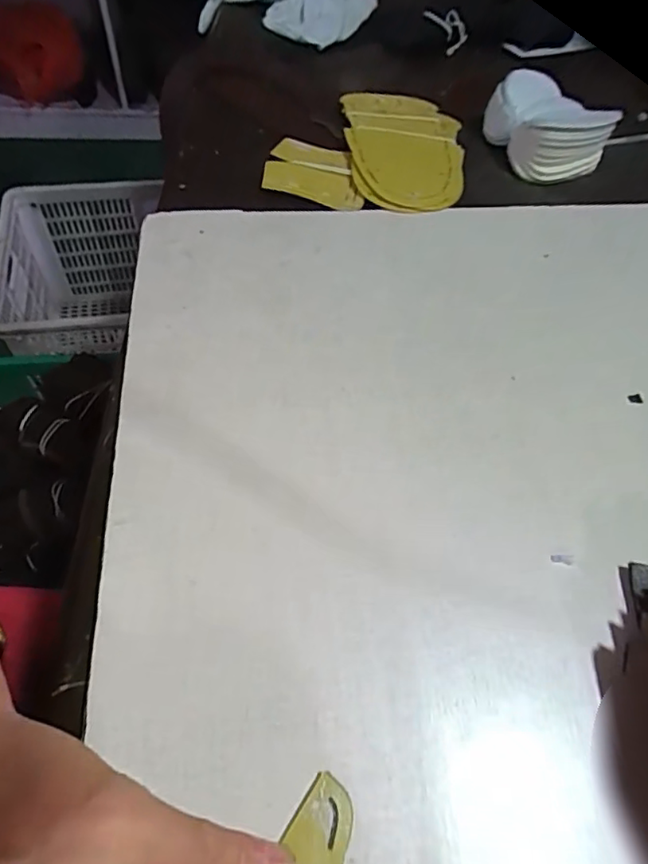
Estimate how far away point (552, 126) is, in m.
0.471
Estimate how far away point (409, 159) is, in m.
0.466
